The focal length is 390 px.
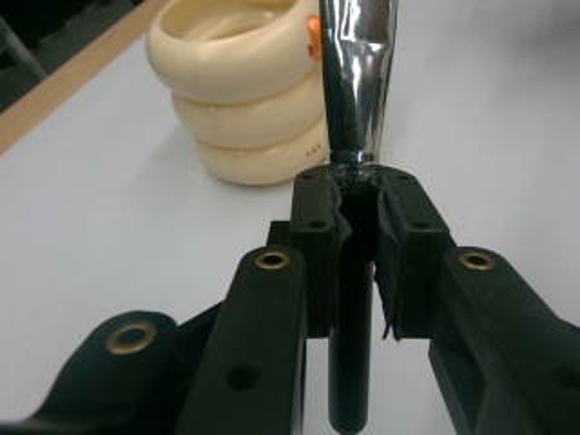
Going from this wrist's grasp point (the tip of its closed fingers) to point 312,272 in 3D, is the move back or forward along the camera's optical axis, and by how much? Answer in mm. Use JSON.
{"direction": "back", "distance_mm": 30}

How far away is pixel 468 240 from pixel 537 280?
3.9 centimetres

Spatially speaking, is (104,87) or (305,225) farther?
(104,87)

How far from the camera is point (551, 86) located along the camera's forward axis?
0.274 metres

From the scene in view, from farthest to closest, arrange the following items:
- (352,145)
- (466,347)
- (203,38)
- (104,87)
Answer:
1. (104,87)
2. (203,38)
3. (352,145)
4. (466,347)

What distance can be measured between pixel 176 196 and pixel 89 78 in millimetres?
258

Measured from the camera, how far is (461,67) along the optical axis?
12.15 inches

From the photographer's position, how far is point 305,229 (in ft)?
0.255

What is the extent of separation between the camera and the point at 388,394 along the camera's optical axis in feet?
0.558

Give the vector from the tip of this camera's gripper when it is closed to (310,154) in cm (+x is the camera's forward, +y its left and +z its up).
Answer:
(13.6, 0.7, 4.1)

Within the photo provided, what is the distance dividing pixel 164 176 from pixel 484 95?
245mm

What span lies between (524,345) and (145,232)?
0.245 m

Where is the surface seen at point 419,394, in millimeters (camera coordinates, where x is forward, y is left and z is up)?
(167, -57, -78)

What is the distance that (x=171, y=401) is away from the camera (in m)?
0.055

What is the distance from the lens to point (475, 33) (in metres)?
0.336

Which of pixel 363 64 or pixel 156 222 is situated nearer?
pixel 363 64

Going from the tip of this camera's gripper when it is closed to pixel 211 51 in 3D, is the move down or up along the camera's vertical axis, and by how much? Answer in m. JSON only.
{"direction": "up", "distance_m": 0.083}

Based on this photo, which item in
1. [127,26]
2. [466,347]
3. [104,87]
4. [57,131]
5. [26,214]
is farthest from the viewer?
[127,26]

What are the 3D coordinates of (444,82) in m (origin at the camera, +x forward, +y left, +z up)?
(0.300, -0.123, 0.107)

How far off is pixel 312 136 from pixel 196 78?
75 mm

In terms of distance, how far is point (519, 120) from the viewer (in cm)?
25.8

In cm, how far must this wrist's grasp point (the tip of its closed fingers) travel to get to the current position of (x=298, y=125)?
13.2

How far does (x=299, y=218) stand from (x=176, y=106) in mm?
179

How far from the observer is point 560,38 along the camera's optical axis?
1.008ft

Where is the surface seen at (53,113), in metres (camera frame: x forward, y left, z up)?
(0.379, 0.215, 0.095)

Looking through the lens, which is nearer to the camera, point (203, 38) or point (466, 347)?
point (466, 347)

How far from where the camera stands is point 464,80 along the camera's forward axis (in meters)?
0.297
